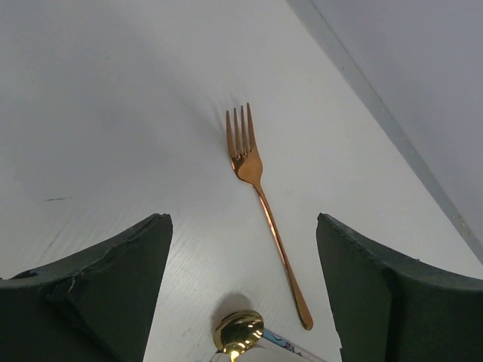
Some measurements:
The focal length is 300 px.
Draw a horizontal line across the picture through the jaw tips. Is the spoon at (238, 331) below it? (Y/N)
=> Y
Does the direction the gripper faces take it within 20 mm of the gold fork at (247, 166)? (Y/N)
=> N
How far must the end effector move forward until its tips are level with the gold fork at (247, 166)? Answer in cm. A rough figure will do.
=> 7 cm
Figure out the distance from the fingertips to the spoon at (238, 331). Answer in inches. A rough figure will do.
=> 5 in
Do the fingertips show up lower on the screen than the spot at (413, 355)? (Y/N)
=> N
